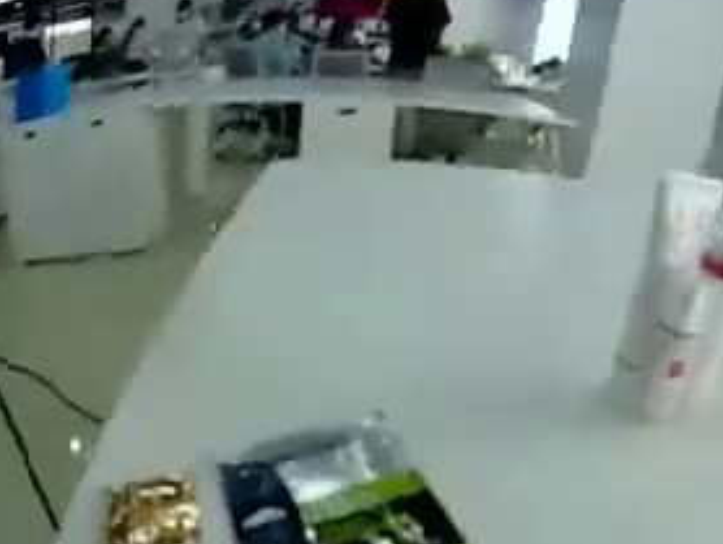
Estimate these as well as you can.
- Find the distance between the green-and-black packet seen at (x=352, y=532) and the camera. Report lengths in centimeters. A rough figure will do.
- 28cm
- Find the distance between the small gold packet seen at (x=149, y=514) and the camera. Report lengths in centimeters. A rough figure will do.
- 29cm
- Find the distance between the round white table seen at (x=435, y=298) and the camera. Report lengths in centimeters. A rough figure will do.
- 54cm
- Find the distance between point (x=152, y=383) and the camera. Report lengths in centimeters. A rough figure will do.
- 41cm
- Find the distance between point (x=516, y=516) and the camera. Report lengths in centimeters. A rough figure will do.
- 29cm
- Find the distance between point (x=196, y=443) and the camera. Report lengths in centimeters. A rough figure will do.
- 35cm
